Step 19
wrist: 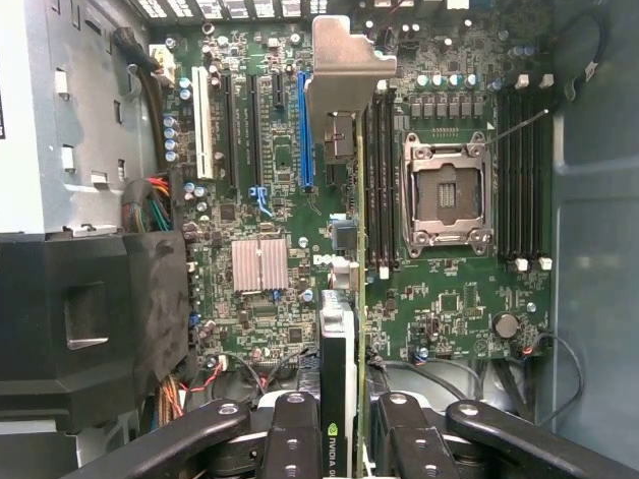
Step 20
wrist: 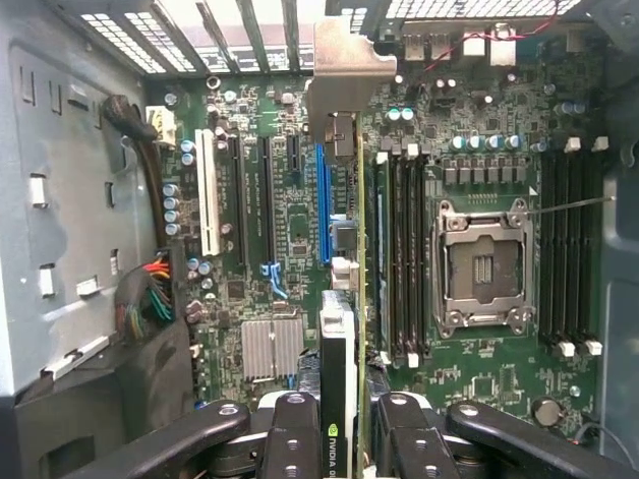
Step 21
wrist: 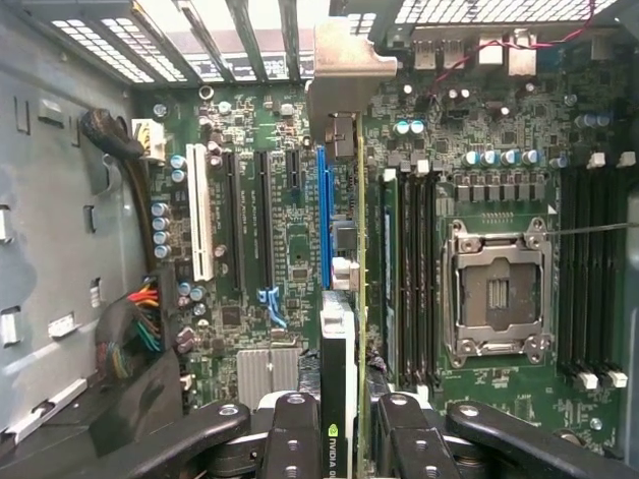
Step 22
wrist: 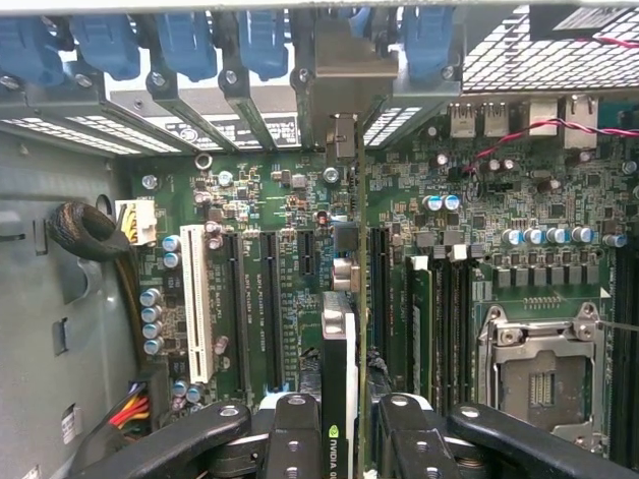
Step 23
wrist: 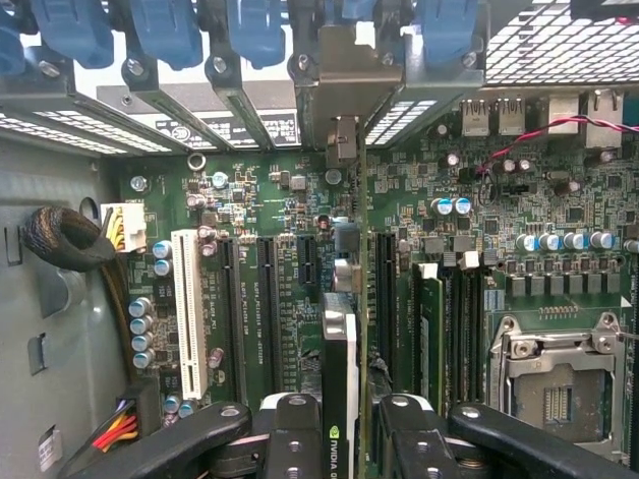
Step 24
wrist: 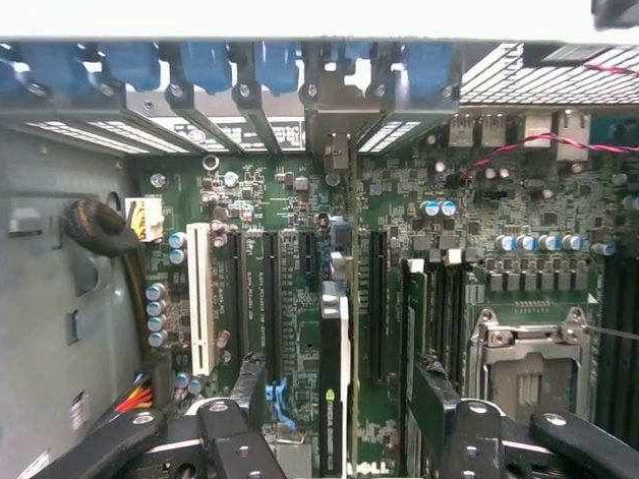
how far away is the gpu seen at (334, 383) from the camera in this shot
17.0 centimeters.

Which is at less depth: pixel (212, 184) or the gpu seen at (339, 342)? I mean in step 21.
The gpu seen at (339, 342).

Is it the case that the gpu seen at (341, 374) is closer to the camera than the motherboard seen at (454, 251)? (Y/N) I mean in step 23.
Y.

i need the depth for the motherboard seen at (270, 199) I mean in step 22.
22.3 centimeters.

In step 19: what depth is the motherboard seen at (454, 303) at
34.2 centimeters.

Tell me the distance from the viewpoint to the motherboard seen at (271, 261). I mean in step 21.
26.6 centimeters.

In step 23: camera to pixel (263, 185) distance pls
20.8 centimeters.

